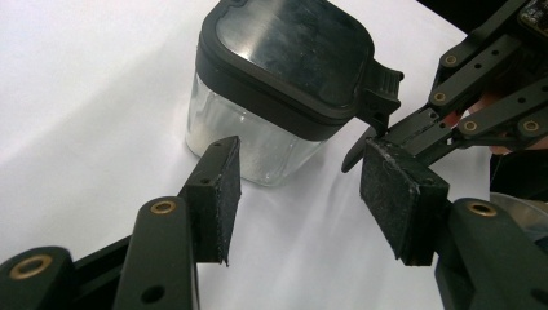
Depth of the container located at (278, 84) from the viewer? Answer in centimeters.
11.2
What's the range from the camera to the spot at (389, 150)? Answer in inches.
3.5
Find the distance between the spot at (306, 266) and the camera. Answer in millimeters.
167
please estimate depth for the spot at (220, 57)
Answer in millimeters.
110
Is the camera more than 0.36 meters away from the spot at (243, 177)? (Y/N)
N.
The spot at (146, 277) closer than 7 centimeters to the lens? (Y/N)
Y.
